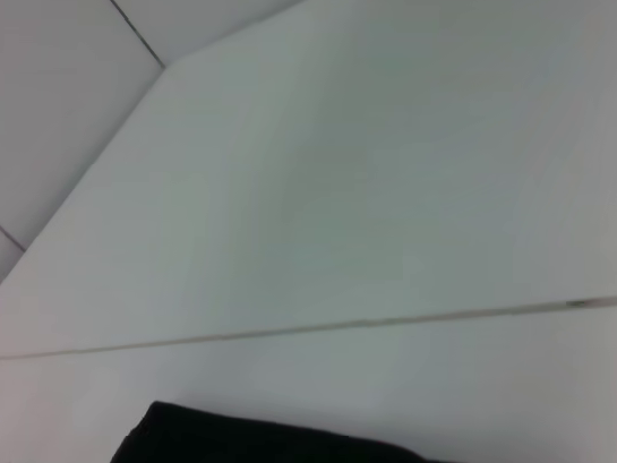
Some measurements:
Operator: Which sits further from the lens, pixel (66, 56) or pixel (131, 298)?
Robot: pixel (66, 56)
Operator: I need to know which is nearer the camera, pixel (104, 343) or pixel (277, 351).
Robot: pixel (277, 351)
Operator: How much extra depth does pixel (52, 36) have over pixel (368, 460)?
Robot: 23.7 inches
